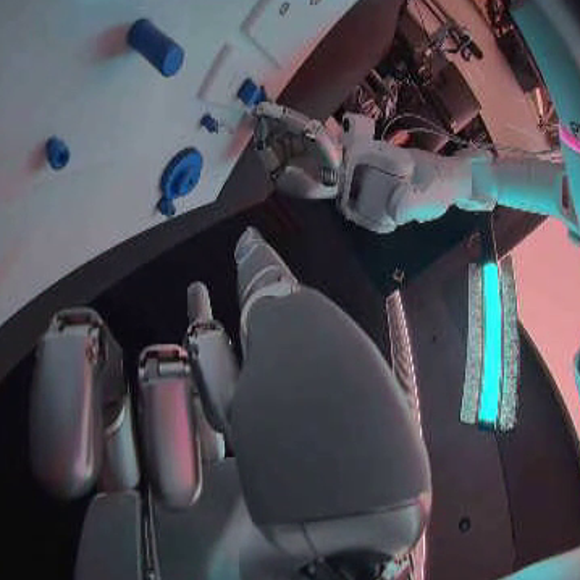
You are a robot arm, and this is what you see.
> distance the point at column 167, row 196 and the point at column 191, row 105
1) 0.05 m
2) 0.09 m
2) 0.09 m
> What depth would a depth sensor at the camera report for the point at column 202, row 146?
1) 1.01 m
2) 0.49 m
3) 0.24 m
3) 0.24 m
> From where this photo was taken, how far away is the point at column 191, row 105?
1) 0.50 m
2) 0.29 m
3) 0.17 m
3) 0.17 m
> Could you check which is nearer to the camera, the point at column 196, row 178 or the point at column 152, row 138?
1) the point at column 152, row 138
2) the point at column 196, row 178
1) the point at column 152, row 138
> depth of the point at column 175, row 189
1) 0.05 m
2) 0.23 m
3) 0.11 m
2) 0.23 m
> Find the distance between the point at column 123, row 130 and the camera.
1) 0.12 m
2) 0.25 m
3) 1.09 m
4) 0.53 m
1) 0.12 m
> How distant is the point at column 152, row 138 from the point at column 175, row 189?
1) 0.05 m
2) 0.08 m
2) 0.08 m
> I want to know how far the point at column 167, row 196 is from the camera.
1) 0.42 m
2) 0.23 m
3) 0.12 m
2) 0.23 m
